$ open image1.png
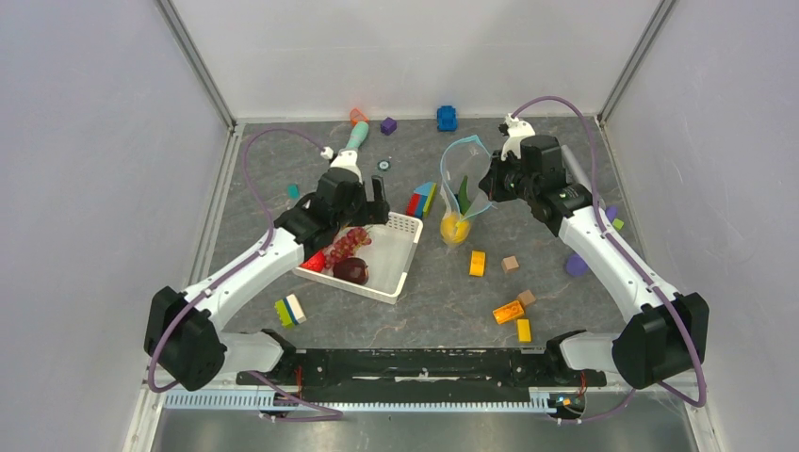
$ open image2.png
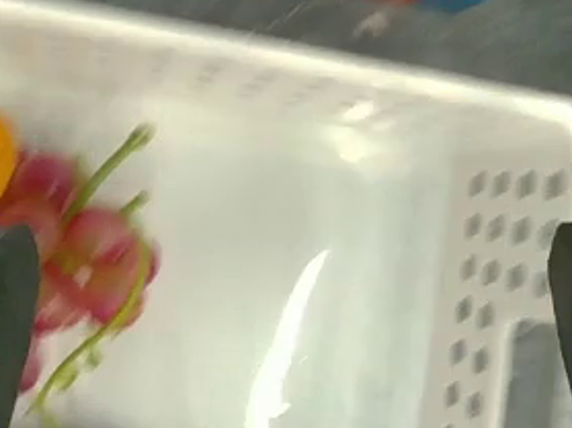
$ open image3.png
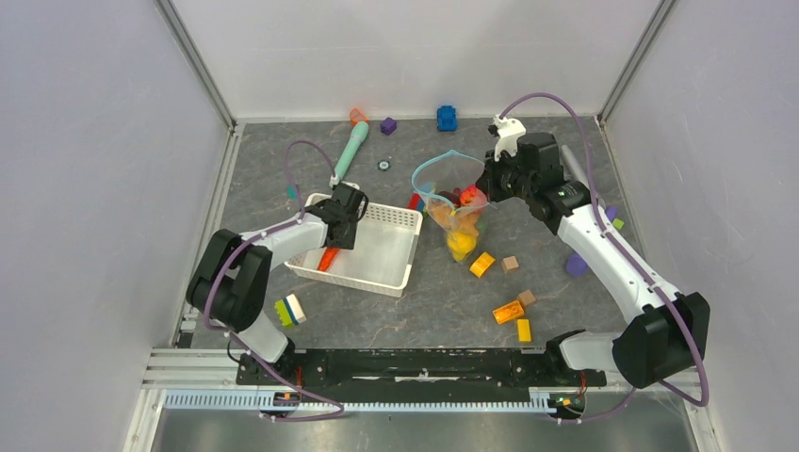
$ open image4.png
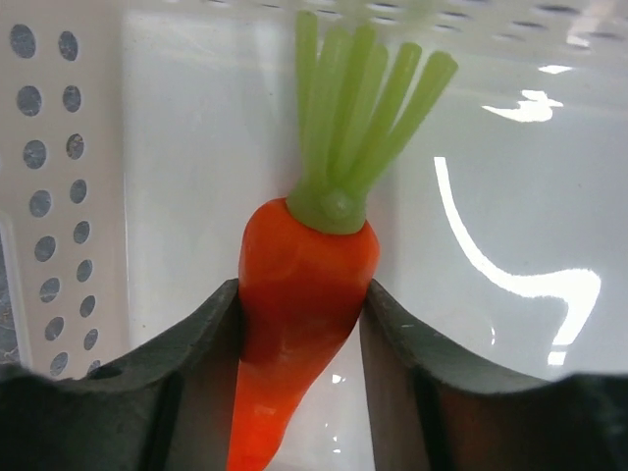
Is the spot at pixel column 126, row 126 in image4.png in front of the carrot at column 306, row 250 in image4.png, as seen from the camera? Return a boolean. false
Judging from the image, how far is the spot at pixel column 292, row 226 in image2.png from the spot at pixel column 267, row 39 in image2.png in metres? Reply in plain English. 0.067 m
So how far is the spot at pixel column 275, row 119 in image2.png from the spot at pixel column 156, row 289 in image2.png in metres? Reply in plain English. They're about 0.071 m apart.
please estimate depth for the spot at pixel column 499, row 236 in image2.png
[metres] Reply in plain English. Looks like 0.292 m.
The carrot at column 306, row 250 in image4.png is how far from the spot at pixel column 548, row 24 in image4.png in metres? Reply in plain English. roughly 0.093 m
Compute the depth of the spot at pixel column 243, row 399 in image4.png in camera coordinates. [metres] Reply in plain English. Maybe 0.141 m.
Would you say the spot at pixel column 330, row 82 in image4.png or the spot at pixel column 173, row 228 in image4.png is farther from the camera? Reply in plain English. Probably the spot at pixel column 173, row 228 in image4.png.
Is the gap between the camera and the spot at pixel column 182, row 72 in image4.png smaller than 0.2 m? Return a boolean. true
